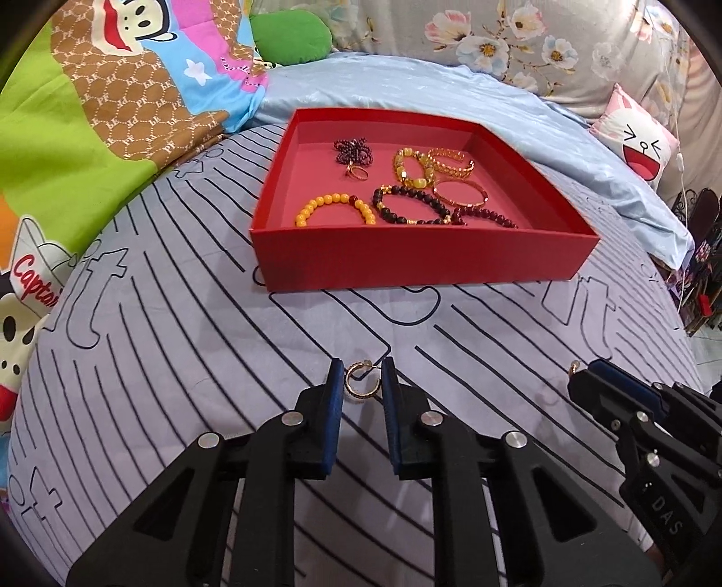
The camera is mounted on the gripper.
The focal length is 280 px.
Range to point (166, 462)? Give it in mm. Approximately 96 mm.
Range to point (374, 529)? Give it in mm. Approximately 90 mm.
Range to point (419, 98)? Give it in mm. Approximately 395 mm.
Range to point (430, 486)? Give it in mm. Approximately 104 mm.
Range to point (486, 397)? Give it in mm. Approximately 132 mm.
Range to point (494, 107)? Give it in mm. Approximately 444 mm.
